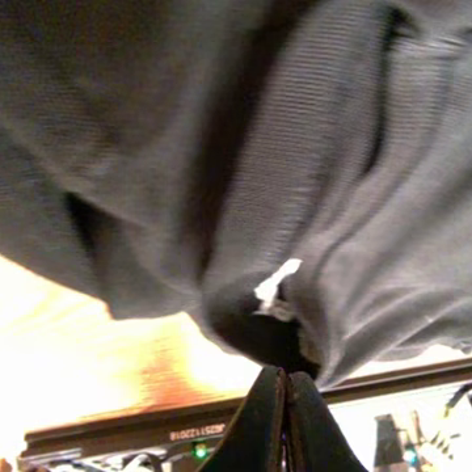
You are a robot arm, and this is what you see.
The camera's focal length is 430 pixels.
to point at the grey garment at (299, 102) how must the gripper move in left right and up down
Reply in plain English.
Correction is 0.4 centimeters to the right and 5.5 centimeters up.

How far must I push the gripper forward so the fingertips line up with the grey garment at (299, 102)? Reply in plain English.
Roughly 4.5 centimeters ahead of the tips.

